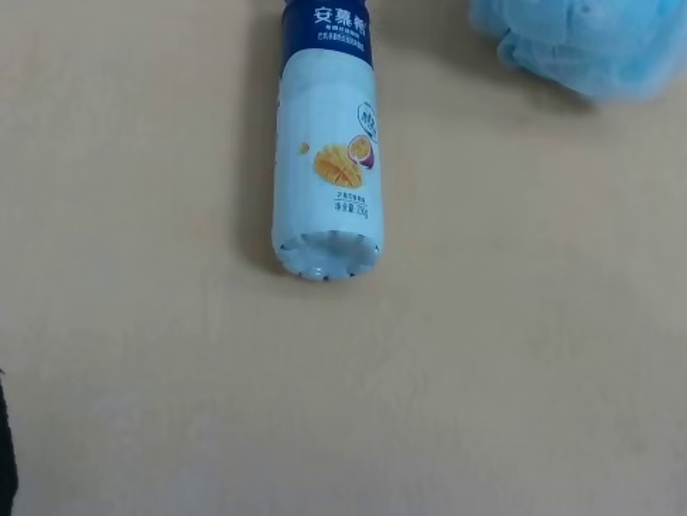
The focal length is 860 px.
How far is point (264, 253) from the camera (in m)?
0.408
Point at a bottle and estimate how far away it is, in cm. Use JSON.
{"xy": [327, 219], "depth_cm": 36.5}
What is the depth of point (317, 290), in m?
0.399
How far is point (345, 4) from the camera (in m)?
0.430
